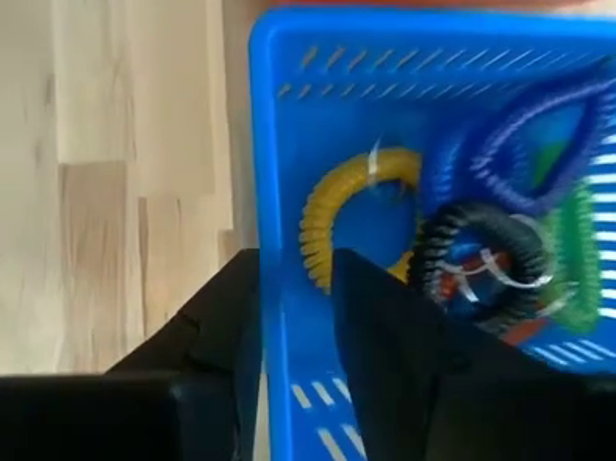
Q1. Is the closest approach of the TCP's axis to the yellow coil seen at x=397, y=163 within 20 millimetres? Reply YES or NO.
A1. NO.

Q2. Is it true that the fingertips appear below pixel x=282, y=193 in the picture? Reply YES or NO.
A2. YES.

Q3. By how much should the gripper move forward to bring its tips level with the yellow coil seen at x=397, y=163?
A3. Approximately 0.065 metres.

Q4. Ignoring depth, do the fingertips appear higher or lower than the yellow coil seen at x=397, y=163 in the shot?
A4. Lower.

